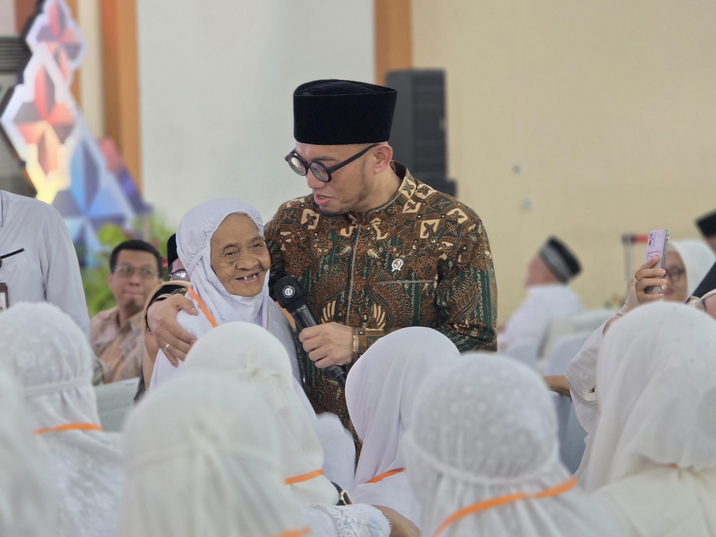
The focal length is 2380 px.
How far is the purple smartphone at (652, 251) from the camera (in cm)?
545.0
